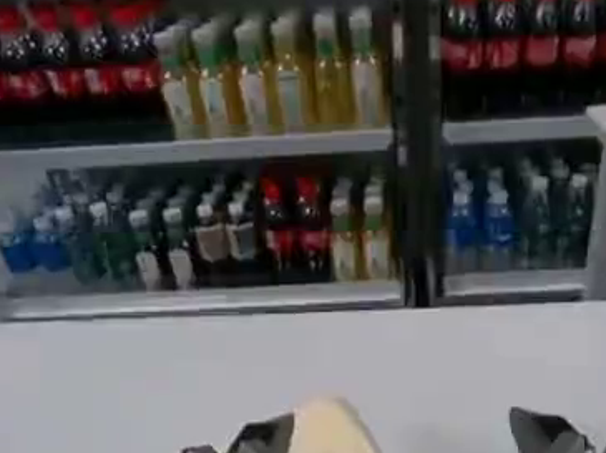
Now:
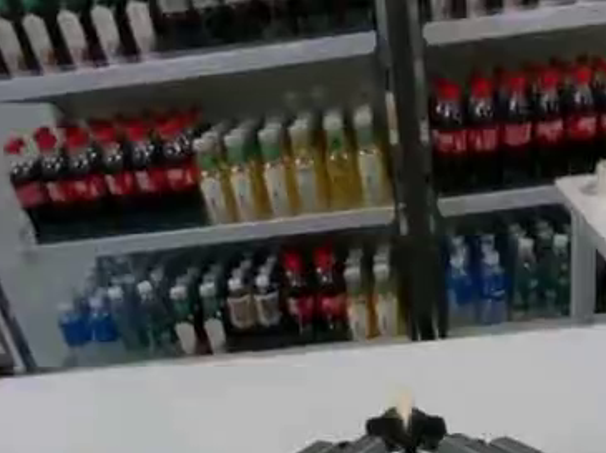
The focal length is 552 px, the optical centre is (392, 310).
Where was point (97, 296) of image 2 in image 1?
[43, 216]
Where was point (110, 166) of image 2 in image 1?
[52, 59]
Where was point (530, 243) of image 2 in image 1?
[544, 182]
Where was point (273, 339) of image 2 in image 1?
[247, 276]
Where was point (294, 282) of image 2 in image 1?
[273, 213]
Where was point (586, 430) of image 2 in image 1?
out of view
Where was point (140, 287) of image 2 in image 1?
[93, 209]
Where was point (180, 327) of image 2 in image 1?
[140, 257]
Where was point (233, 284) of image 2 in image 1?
[202, 211]
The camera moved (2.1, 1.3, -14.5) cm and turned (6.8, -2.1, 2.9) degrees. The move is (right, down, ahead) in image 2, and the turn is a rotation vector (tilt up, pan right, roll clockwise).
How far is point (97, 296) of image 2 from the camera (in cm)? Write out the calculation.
Same point in image 1: (43, 216)
Lens distortion: small
With the camera's turn undone = (43, 216) rotated by (-6.8, 2.1, -2.9) degrees = (72, 300)
Disparity in x = 72 − 97 = -25 px
Pixels from centre = 72 − 392 = -320 px
Depth = (focal length × move right − pixels from centre × move ahead) ÷ disparity = (552 × 2.1 − (-320) × (-14.5)) ÷ (-25) = (1159.2 − 4640) ÷ (-25) = -3480.8 ÷ (-25) = 139.2 cm
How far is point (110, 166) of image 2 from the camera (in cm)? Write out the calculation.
Same point in image 1: (52, 59)
Lens distortion: small
With the camera's turn undone = (52, 59) rotated by (-6.8, 2.1, -2.9) degrees = (83, 154)
Disparity in x = 83 − 110 = -27 px
Pixels from centre = 83 − 392 = -309 px
Depth = (focal length × move right − pixels from centre × move ahead) ÷ disparity = (552 × 2.1 − (-309) × (-14.5)) ÷ (-27) = (1159.2 − 4480.5) ÷ (-27) = -3321.3 ÷ (-27) = 123.0 cm
